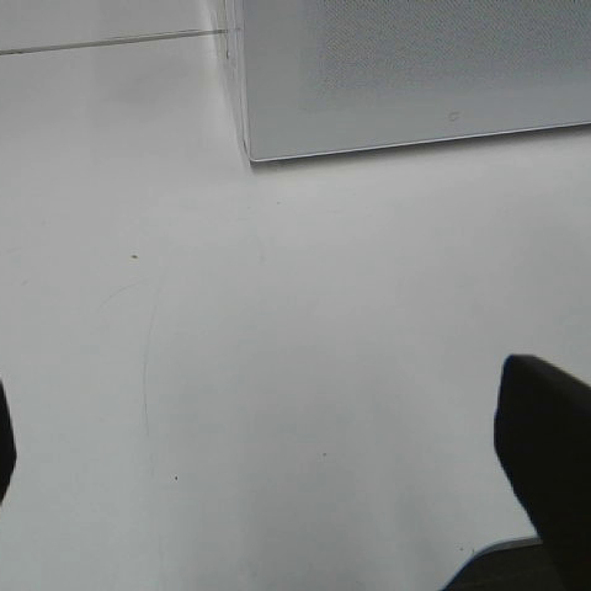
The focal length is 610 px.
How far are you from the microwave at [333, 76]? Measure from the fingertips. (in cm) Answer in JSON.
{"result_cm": 37.7}
